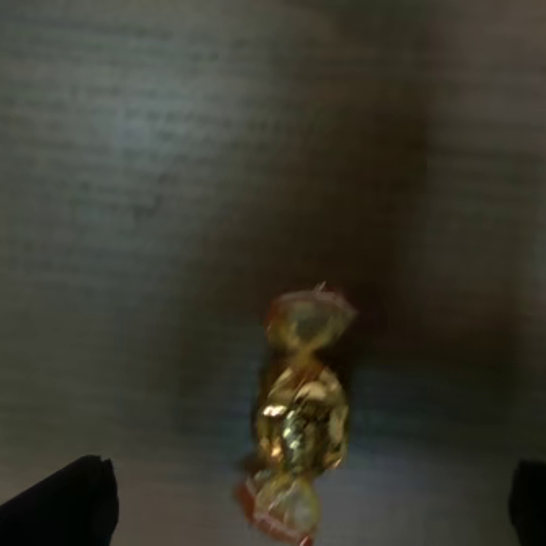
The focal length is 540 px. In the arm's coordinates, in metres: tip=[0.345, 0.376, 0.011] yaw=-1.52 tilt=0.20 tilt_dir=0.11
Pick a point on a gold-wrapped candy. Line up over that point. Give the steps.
Gold-wrapped candy: at (302, 400)
Where the gripper would land: (322, 435)
Error right in the picture ~ -0.005 m
Error up in the picture ~ 0.007 m
Picture right, in the arm's axes = (cos(yaw), sin(yaw)) = (cos(-1.52), sin(-1.52)) = (0.051, -0.999)
Picture up, in the arm's axes = (-sin(yaw), cos(yaw)) = (0.999, 0.051)
Move = error right * picture right + error up * picture up = -0.005 * (0.051, -0.999) + 0.007 * (0.999, 0.051) = (0.007, 0.005) m
Target = tip + move = (0.345, 0.376) + (0.007, 0.005) = (0.352, 0.381) m
Distance to move = sqrt(0.007**2 + 0.005**2) = 0.009 m
Lined up already (within 0.02 m)? 0.009 < 0.02, so yes
